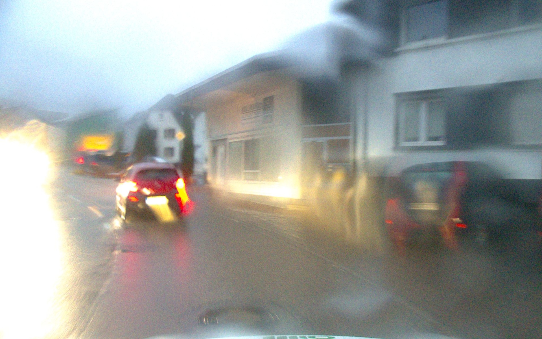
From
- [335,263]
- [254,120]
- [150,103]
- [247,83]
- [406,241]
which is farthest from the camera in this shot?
[150,103]

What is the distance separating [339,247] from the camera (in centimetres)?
859

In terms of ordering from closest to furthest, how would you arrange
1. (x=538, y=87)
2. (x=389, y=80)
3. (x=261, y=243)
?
(x=261, y=243) < (x=538, y=87) < (x=389, y=80)

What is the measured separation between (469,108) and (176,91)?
56.7 feet

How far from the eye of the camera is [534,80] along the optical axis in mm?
10577

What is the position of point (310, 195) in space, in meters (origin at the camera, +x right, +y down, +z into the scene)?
(1.20, 0.93, 15.48)

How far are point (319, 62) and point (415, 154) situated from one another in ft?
12.2

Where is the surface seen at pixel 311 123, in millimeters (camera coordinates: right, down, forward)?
(1235, -1419, 15710)

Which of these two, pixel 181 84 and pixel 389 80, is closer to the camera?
pixel 389 80

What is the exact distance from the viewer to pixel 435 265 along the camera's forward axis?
7.13 m

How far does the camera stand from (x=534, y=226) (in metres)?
6.13

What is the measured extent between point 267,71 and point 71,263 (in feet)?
30.5

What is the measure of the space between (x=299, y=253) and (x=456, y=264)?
2619 mm

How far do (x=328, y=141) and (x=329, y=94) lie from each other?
4.88 feet

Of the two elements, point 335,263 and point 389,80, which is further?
point 389,80

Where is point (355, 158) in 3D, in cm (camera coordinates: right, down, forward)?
(239, -25, 1355)

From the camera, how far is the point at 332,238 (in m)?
9.62

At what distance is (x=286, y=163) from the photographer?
1637 cm

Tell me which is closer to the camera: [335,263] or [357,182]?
[335,263]

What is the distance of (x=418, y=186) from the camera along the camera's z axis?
7.91 metres

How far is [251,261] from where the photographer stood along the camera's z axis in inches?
299

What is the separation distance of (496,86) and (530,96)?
2.57 ft

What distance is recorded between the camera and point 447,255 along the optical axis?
7725 mm
